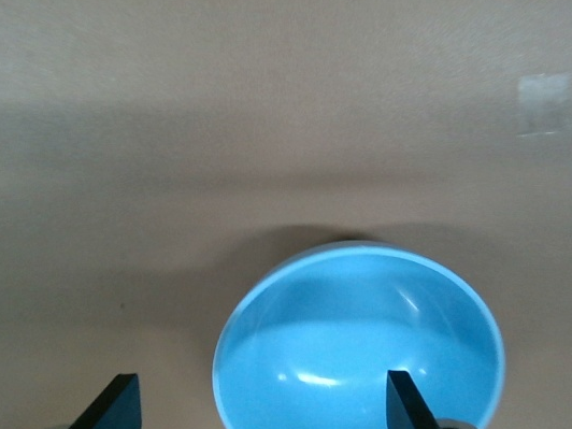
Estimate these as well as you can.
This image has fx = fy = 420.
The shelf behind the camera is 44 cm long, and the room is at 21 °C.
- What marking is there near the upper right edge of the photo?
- A pale, squarish patch, like clear tape
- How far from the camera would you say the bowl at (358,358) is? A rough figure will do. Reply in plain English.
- Roughly 24 centimeters from the viewpoint.
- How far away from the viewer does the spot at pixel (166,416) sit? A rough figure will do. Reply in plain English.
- Depth: 26 centimeters.
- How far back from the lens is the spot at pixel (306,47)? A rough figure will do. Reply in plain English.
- 20 centimeters.
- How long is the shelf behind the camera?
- The shelf is 44 cm long.
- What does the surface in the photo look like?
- It is a plain, flat, brownish-tan surface.
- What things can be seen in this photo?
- A blue bowl, two dark gripper fingers and a pale patch
